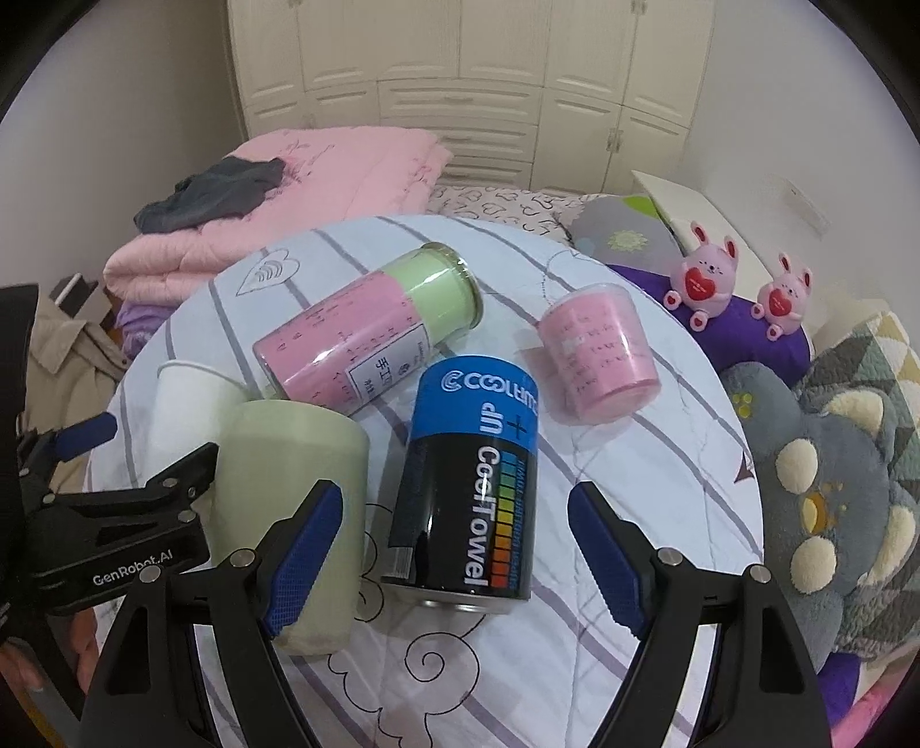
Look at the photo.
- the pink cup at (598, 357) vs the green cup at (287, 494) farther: pink cup
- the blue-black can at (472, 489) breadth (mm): 58
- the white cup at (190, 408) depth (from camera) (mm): 150
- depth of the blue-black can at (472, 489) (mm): 131
